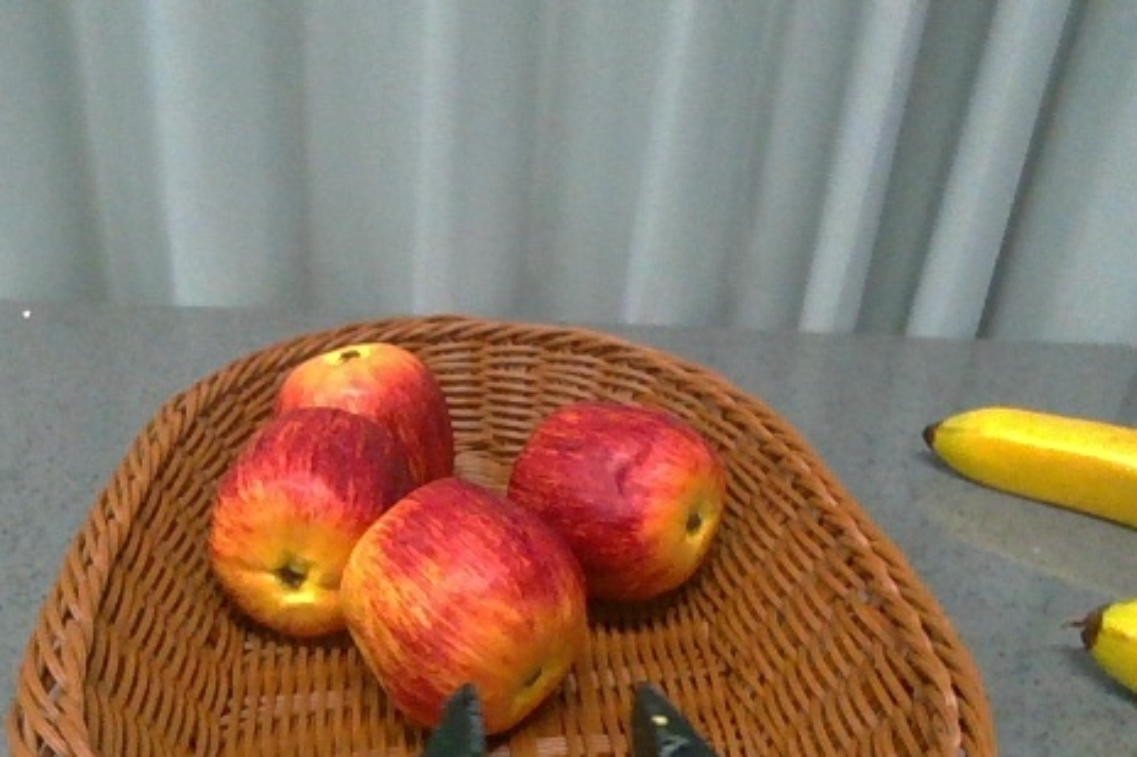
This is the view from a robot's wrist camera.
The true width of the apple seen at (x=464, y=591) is 6.9 centimetres.
